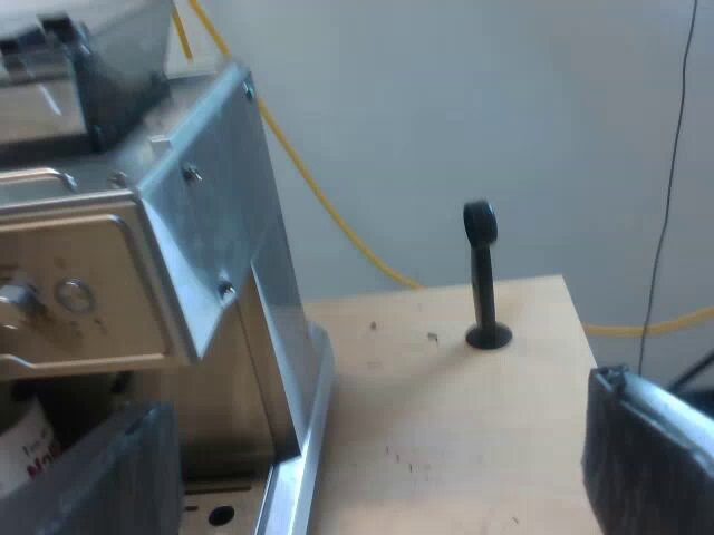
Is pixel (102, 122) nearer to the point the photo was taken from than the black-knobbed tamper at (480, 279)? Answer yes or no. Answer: yes
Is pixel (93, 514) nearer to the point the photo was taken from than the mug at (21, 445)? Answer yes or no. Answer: yes
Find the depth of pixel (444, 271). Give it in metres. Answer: around 1.298 metres
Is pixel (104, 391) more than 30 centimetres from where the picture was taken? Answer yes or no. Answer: yes
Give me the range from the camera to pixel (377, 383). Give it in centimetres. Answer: around 69.3 centimetres
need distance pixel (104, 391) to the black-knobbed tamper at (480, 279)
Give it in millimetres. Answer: around 366 millimetres
